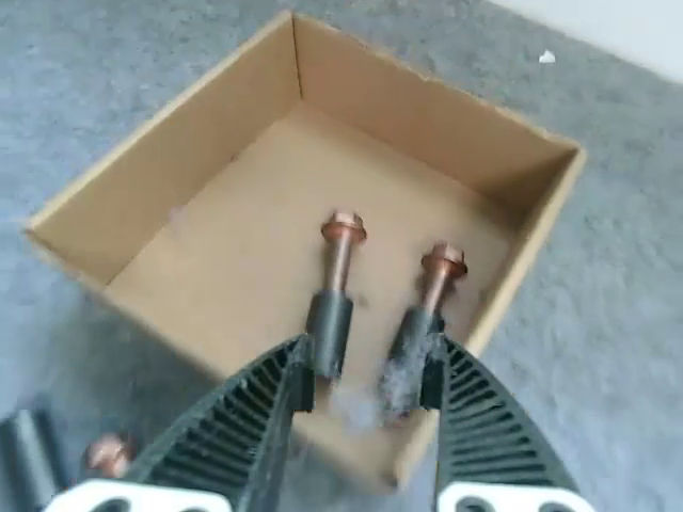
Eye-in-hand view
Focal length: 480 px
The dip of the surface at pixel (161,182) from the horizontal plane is 89°.
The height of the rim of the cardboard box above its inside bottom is 1.9 in.
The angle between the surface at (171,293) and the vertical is 89°.
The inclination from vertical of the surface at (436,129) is 3°.
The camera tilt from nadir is 29°.
